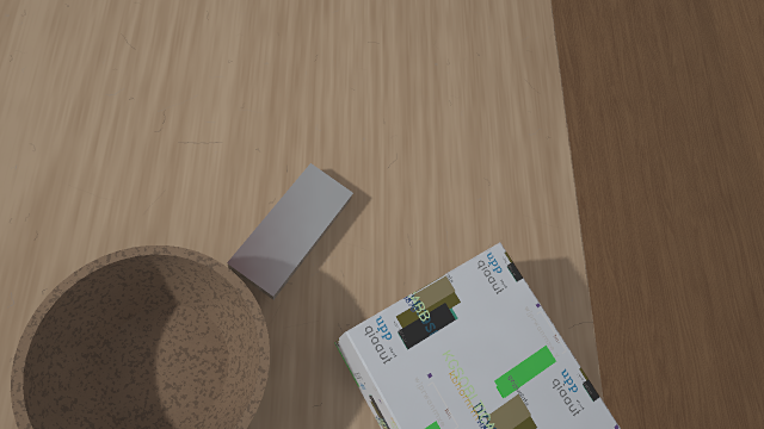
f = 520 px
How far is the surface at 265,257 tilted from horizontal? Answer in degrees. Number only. 0
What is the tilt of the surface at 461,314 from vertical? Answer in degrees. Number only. 90
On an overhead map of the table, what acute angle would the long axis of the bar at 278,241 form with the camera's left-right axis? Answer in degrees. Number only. 56
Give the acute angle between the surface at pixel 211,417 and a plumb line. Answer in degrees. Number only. 36
